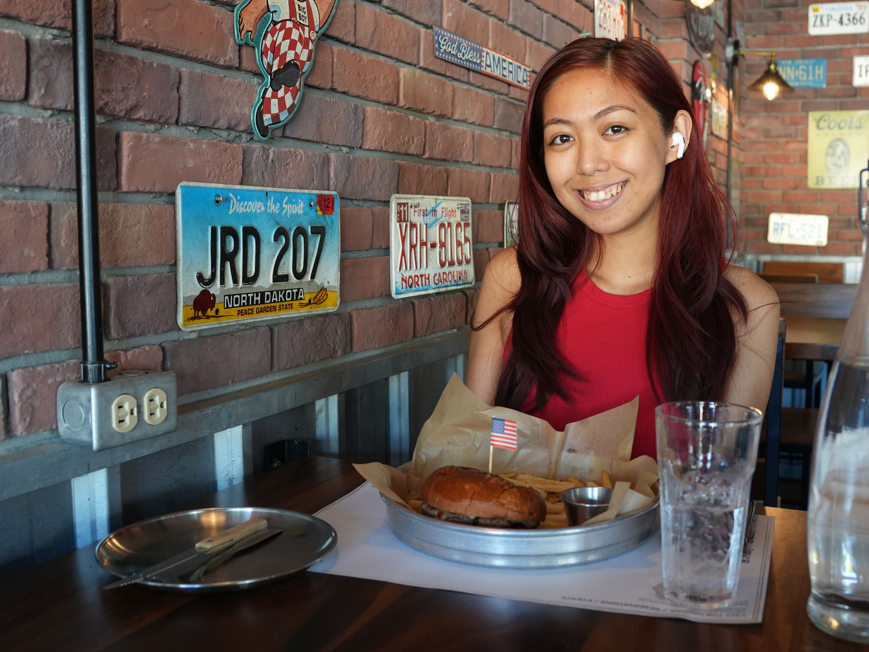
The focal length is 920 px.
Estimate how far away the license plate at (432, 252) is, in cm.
147.7
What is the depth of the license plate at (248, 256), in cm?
105.2
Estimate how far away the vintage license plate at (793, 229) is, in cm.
480.9
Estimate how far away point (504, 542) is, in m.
0.85
